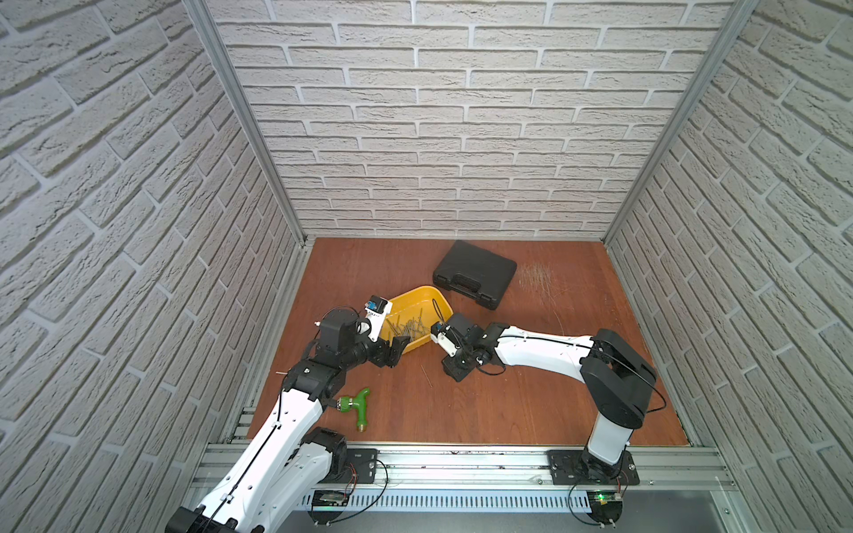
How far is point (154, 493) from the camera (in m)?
0.633
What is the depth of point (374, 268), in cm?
114.6
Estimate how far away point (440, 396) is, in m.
0.867
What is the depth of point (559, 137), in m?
0.960
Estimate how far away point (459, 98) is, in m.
0.870
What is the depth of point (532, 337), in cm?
59.2
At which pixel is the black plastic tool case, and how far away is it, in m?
(485, 276), 1.043 m
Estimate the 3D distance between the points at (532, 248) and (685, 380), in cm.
60.0
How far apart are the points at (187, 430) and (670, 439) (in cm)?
114.1
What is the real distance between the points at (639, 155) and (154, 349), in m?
1.339
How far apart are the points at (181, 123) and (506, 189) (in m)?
0.884
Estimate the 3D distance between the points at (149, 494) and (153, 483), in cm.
1.7
